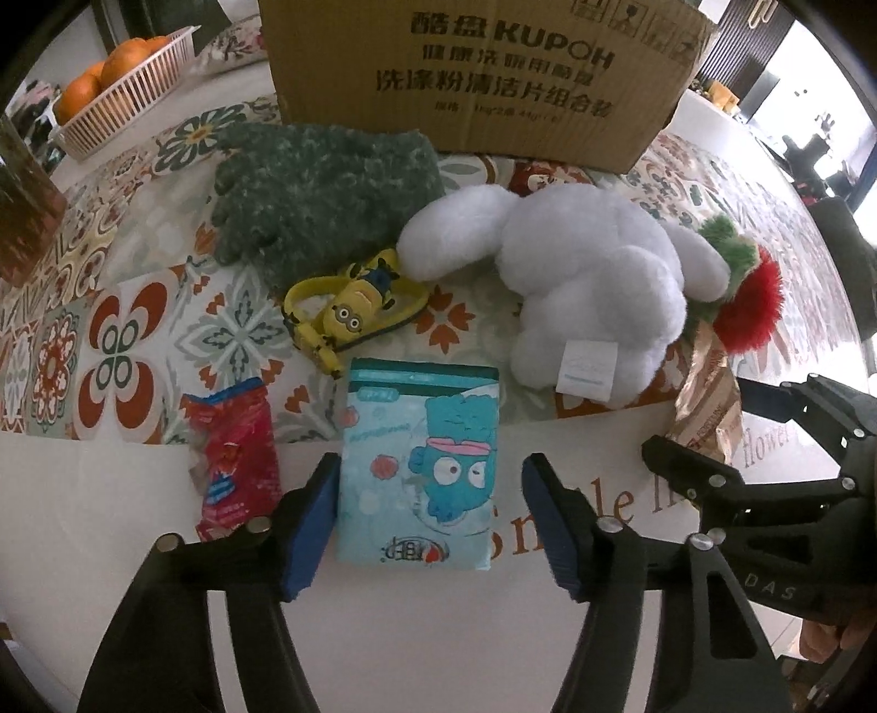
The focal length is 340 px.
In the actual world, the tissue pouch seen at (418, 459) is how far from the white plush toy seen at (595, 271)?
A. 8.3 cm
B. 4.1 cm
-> A
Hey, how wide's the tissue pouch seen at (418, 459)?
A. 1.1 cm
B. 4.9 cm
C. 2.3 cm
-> B
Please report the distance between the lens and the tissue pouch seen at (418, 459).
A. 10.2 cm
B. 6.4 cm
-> A
